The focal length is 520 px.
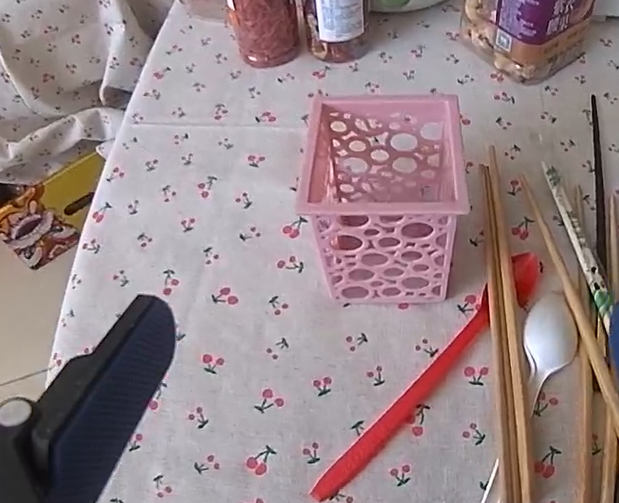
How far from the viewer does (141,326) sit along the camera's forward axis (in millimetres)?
102

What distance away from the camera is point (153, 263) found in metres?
0.341

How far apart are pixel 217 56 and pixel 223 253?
208 millimetres

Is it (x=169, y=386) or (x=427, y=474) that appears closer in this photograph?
(x=427, y=474)

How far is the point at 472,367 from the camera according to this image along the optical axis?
27.4cm

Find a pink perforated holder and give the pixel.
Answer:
[382,198]

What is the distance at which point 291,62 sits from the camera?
0.428m

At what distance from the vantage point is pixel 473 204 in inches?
13.02

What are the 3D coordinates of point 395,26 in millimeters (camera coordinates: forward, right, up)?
(437, 76, 204)

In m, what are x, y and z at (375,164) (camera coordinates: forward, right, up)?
(0.295, 0.038, 0.050)

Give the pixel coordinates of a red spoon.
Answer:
(419, 389)

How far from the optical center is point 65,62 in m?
0.571

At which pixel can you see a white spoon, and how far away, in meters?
(548,350), 0.258 meters

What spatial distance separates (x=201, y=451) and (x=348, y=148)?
0.623 ft

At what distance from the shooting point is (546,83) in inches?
14.87

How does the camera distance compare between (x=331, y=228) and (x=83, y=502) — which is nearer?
(x=83, y=502)

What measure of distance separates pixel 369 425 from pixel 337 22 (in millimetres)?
297

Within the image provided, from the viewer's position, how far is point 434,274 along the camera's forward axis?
27.0 cm

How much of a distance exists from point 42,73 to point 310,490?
22.44 inches

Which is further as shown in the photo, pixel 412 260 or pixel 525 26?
pixel 525 26
